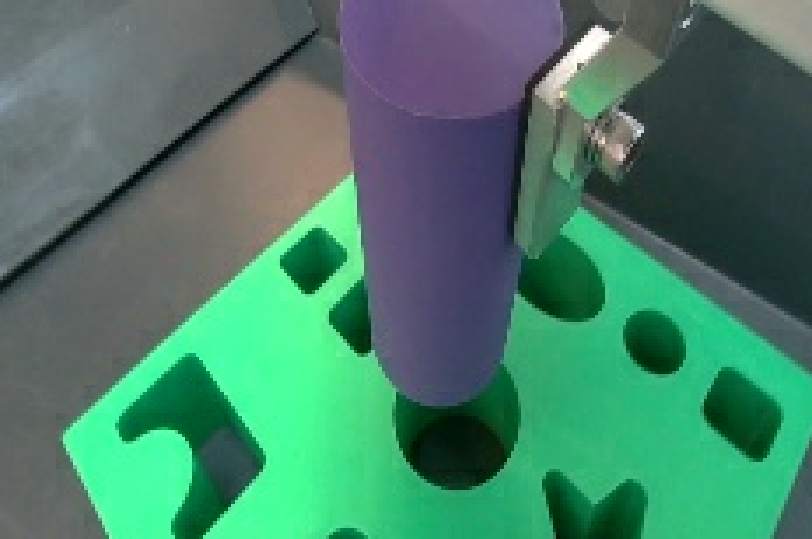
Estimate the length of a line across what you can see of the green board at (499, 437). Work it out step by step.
Actual size ≈ 30.4 cm
Endpoints: (68, 437), (810, 437)
Size in pixels = 810 − 68 = 742 px
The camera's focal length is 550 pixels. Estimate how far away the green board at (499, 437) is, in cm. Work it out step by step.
Distance = focal length × actual size / size in pixels = 550 × 30.4 / 742 = 22.5 cm
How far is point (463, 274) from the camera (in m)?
0.14
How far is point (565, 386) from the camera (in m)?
0.23
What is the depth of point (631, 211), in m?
0.34
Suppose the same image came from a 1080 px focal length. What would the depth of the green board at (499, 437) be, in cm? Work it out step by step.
Distance = focal length × actual size / size in pixels = 1080 × 30.4 / 742 = 44.2 cm
